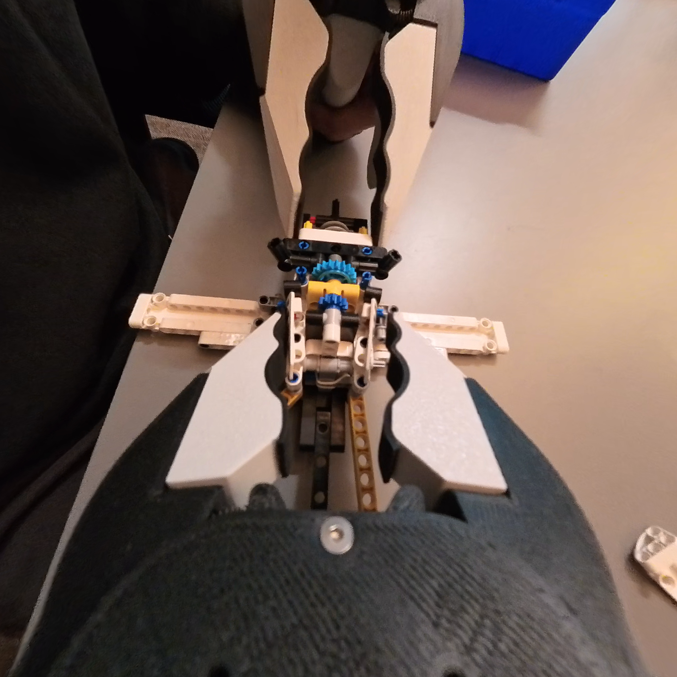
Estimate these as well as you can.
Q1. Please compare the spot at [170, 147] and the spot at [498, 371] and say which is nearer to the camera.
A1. spot at [498, 371]

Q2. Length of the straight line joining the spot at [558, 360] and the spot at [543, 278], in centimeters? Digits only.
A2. 6.4

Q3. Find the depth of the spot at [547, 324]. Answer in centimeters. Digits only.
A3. 20.3

